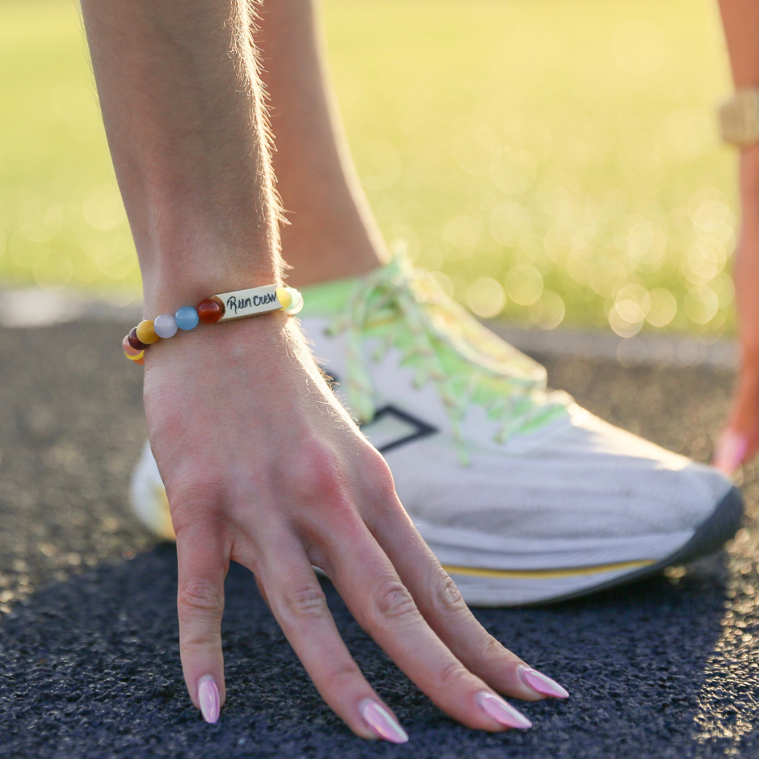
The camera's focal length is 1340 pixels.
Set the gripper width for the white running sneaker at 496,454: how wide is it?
9.2 cm
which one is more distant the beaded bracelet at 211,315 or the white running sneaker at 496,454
the white running sneaker
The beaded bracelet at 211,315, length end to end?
6.1 cm
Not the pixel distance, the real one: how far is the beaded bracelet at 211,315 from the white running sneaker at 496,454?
16.8 cm
